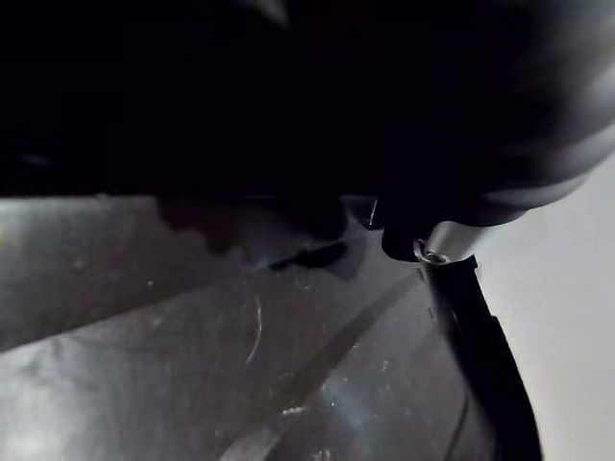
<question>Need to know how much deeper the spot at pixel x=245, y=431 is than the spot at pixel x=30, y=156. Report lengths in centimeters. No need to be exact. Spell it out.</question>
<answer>Two centimetres.</answer>
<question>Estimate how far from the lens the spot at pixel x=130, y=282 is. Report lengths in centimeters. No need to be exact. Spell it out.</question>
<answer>Seven centimetres.</answer>
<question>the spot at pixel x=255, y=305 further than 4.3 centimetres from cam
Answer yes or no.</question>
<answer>Yes.</answer>
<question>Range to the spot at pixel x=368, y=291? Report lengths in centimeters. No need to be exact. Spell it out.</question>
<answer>Twelve centimetres.</answer>
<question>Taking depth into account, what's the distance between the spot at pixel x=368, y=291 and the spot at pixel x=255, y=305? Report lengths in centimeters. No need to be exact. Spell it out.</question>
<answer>Six centimetres.</answer>
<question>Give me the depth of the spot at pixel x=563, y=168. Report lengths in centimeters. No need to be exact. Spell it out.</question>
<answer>Six centimetres.</answer>
